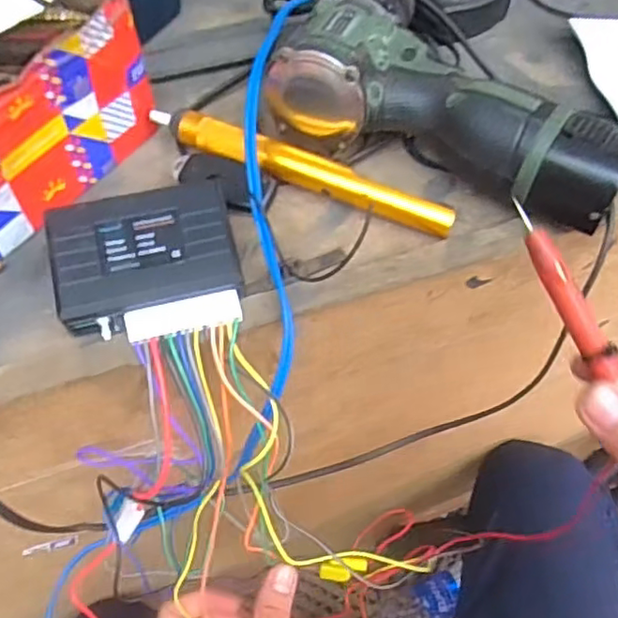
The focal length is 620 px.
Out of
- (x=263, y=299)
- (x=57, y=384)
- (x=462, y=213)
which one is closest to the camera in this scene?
(x=57, y=384)

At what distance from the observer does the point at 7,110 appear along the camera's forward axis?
0.292m

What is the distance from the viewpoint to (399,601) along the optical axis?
80.7cm

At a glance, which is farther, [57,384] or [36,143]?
[36,143]

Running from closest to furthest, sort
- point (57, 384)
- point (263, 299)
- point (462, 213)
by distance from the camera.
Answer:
point (57, 384) < point (263, 299) < point (462, 213)

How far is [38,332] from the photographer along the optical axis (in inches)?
12.17

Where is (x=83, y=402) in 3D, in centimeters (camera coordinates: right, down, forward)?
(-10.8, 4.5, 30.1)

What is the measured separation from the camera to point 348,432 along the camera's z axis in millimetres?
474

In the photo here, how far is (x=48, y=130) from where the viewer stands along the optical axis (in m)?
0.322

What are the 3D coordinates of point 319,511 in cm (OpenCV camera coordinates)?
(1.1, 20.4, 61.4)

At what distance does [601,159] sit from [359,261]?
0.417 feet

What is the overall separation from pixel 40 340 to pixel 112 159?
12.2cm

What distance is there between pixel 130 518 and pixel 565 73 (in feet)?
1.336

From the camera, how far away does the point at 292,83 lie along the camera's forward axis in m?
0.340

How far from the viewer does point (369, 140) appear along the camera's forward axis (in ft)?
1.280

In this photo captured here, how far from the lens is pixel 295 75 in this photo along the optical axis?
0.335 meters

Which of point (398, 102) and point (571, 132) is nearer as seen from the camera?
point (571, 132)

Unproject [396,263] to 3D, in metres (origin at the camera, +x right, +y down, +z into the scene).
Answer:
(0.046, -0.024, 0.324)

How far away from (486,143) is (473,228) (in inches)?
1.85

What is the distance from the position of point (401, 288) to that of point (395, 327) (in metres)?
0.040

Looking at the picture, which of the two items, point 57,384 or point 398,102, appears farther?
point 398,102

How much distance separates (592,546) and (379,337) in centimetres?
33.9

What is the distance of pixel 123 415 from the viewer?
0.328m
